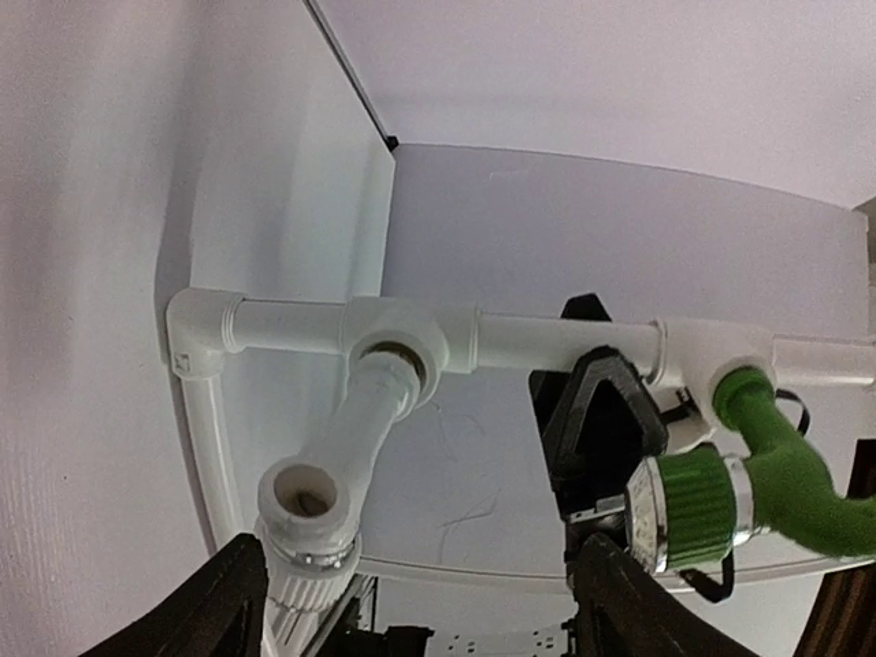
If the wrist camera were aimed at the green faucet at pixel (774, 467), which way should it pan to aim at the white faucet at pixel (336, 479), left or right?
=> left
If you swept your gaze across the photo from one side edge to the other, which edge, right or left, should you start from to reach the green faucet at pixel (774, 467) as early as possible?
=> right
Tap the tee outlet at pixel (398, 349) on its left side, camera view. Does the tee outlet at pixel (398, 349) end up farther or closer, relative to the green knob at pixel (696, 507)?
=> closer
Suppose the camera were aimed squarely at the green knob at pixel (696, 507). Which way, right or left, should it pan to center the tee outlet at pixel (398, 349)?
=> left
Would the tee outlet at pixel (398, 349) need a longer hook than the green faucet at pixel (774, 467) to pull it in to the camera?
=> yes
